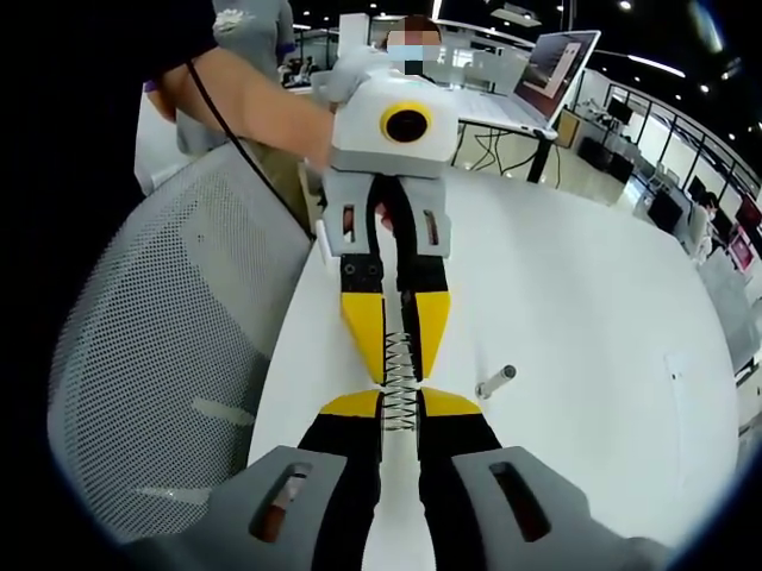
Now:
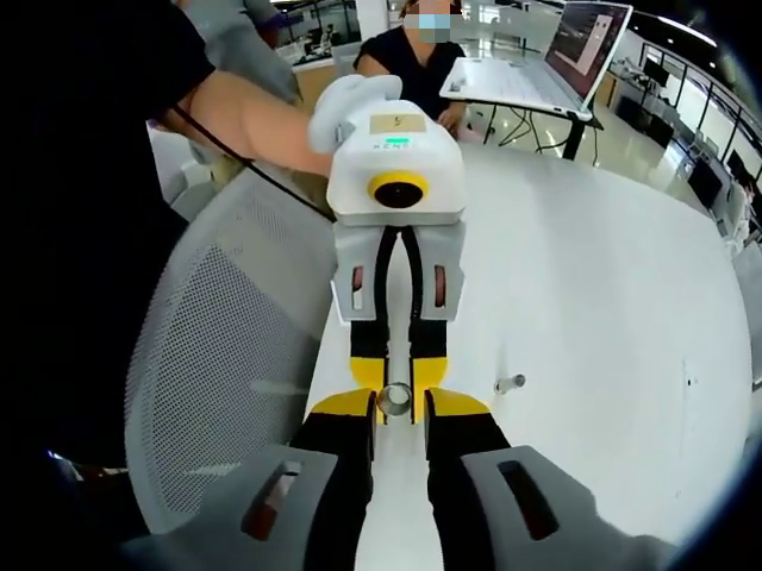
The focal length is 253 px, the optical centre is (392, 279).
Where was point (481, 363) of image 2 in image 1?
[460, 364]
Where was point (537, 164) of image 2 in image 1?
[504, 183]
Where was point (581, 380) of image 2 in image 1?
[568, 377]
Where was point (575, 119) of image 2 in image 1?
[542, 137]
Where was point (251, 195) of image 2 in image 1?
[223, 174]
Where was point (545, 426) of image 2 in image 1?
[539, 428]
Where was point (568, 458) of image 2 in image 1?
[569, 460]
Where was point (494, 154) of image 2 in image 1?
[461, 175]
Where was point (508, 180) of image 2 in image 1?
[475, 197]
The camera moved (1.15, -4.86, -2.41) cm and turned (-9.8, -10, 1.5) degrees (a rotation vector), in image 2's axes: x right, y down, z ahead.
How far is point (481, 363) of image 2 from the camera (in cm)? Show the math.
Match in image 1: (460, 364)
Lens distortion: too large to triangulate
Depth by eye ≈ 24.5 cm
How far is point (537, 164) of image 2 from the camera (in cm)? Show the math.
Match in image 1: (504, 183)
Lens distortion: too large to triangulate
Depth by eye ≈ 40.8 cm
